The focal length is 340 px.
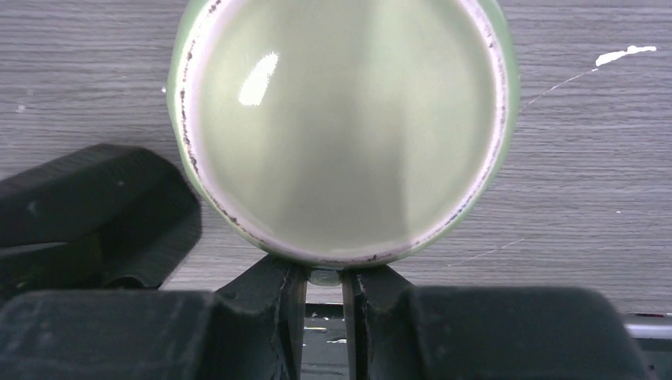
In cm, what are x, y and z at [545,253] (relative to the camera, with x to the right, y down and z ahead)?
(12.8, 3.6, 20.3)

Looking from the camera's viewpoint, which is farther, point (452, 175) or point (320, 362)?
point (320, 362)

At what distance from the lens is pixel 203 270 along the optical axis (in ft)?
0.691

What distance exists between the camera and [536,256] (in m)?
0.204

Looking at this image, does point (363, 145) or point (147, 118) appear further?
point (147, 118)

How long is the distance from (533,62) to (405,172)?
0.443 ft

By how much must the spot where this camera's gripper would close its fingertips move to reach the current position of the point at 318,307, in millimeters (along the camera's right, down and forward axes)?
(-6, 55, 70)

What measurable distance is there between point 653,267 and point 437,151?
220mm

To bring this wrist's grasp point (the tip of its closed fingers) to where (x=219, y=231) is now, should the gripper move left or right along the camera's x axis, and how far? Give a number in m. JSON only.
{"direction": "left", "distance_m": 0.063}

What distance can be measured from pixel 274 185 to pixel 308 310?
160mm

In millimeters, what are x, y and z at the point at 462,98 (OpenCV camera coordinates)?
(28, -20, 73)

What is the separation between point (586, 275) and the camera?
0.207 m

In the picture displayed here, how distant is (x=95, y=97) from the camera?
17.6 centimetres

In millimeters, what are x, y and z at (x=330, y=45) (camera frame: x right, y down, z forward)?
(0, -30, 69)

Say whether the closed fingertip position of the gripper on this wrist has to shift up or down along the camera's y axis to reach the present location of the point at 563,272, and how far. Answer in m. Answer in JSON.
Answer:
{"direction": "down", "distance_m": 0.030}

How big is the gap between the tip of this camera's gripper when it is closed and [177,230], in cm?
7.7

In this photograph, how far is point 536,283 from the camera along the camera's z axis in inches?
8.27

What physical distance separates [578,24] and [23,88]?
0.278 meters

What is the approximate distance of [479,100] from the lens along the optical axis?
2.89 inches

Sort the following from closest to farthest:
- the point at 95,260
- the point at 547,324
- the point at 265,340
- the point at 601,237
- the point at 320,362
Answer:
the point at 547,324 < the point at 265,340 < the point at 95,260 < the point at 601,237 < the point at 320,362

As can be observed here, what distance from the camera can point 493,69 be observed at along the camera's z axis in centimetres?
7.2

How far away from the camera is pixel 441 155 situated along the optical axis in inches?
3.04

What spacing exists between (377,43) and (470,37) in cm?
1.9

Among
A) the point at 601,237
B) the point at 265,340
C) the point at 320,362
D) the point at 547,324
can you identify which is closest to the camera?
the point at 547,324

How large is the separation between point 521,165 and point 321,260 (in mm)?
147

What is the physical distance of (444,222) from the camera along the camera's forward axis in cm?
8.5

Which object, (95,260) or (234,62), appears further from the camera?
(95,260)
